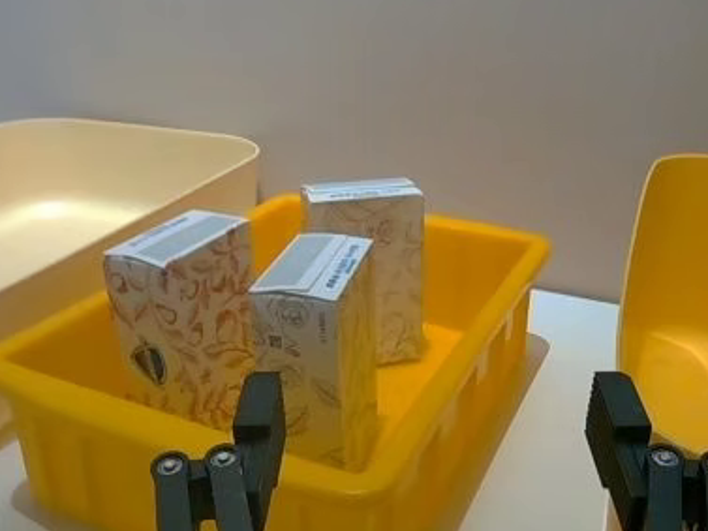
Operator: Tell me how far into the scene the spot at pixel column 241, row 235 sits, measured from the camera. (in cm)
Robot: 34.6 centimetres.
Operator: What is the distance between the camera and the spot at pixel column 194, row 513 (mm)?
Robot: 148 millimetres.
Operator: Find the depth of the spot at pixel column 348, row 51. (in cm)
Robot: 52.0 centimetres.
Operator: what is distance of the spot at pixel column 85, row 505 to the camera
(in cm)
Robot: 30.5 centimetres.
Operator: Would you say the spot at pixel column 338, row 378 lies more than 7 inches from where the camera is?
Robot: Yes.
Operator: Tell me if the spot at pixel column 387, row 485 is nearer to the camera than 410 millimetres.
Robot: Yes.
